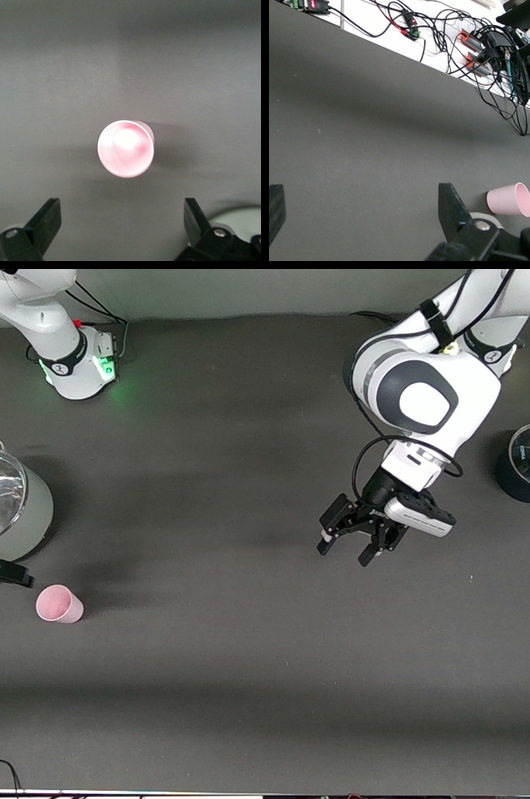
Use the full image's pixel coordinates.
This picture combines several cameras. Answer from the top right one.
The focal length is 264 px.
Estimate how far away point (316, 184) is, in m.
0.419
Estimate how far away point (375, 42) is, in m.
0.651
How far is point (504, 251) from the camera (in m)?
0.099
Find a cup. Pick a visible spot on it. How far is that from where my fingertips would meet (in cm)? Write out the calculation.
Where the fingertips would meet: pixel (362, 200), depth ≈ 16.4 cm
Cup: pixel (510, 199), depth ≈ 61.6 cm
Forward = object depth - fingertip depth = 61.6 - 16.4 = 45.2 cm
Right of the fingertips ≈ 32.1 cm
Down from the fingertips ≈ 17.1 cm
Straight-line distance = √(forward² + right² + down²) = √(45.2² + 32.1² + 17.1²) = 58.0 cm
